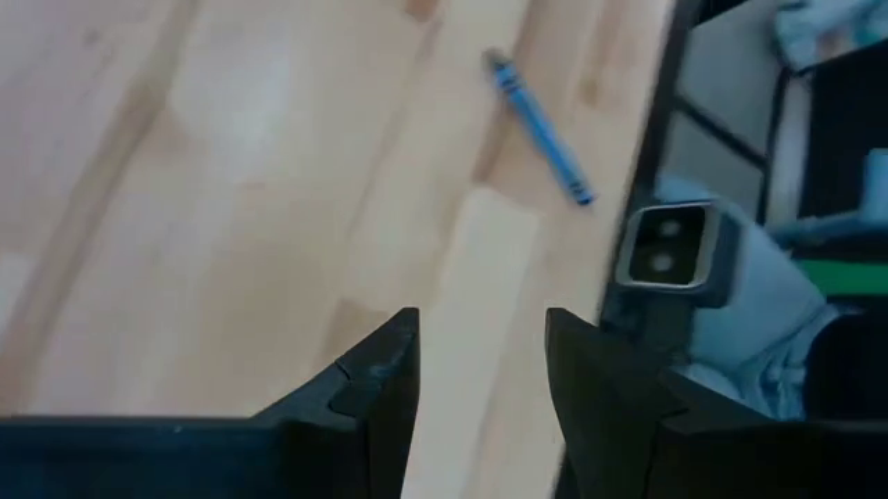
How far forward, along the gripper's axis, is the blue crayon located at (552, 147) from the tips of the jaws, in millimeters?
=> I'd say 137 mm.
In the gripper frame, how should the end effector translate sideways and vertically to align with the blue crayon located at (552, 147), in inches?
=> It's 1.7 in to the right and 1.1 in up in the gripper's frame.
